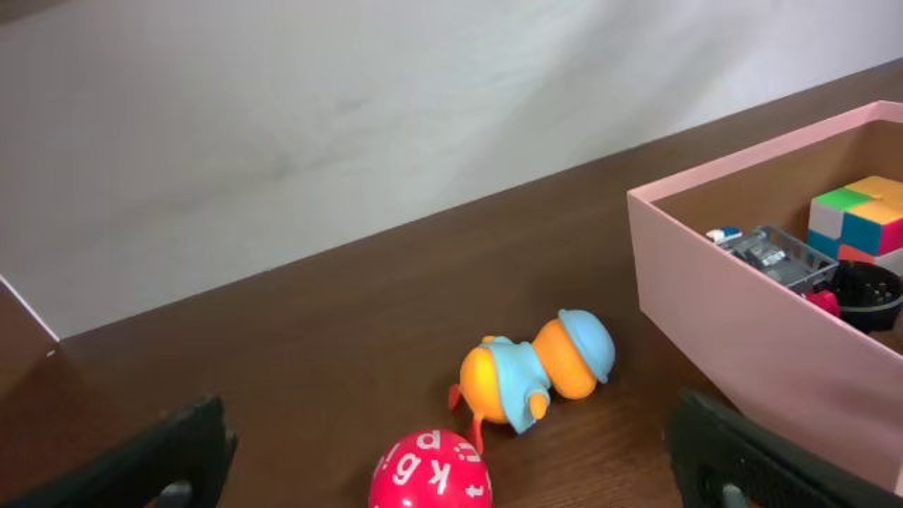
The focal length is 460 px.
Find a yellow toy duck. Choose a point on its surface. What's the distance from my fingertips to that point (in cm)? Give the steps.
Where the fingertips would meet: at (449, 417), depth ≈ 9.5 cm
Yellow toy duck: at (512, 371), depth ≈ 28.7 cm
Forward = object depth - fingertip depth = 28.7 - 9.5 = 19.2 cm
Right of the fingertips ≈ 3.8 cm
Down from the fingertips ≈ 3.9 cm
Straight-line distance = √(forward² + right² + down²) = √(19.2² + 3.8² + 3.9²) = 20.0 cm
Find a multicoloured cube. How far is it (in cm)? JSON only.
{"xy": [857, 212], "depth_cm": 29.8}
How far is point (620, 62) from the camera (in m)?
0.58
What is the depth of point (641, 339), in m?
0.33
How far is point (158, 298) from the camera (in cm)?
63.7
